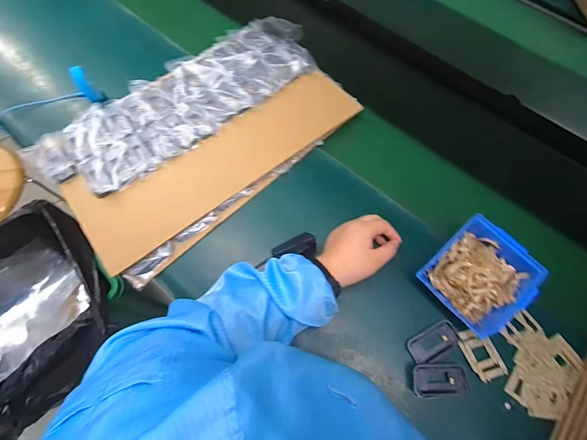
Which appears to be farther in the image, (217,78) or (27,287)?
(27,287)

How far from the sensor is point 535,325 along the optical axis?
0.464m

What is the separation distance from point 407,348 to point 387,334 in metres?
0.032

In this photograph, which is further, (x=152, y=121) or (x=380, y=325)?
(x=152, y=121)

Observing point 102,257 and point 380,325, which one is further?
point 102,257

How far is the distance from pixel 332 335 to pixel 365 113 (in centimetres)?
42.2

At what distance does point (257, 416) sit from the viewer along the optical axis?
22.0cm

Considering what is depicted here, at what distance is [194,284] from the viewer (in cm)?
49.8

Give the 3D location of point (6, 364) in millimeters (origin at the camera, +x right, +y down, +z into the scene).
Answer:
(-686, 345, 750)

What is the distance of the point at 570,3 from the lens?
708 millimetres

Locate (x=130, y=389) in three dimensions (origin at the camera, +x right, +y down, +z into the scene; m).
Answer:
(-0.118, 0.122, 0.226)

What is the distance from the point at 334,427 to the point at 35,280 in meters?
0.924

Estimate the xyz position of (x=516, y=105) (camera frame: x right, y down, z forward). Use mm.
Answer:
(442, -226, 622)

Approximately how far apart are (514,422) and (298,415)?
36.2cm

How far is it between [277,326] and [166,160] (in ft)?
1.126

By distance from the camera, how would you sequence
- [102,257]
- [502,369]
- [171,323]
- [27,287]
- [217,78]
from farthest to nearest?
[27,287]
[102,257]
[217,78]
[502,369]
[171,323]

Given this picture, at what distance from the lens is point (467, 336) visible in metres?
0.462

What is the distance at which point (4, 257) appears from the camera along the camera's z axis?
727 mm

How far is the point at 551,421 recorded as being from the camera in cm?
42.0

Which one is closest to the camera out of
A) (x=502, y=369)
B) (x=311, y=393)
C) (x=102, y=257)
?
(x=311, y=393)

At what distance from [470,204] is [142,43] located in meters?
0.736

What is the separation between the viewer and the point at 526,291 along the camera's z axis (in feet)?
1.430

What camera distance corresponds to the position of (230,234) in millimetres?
525
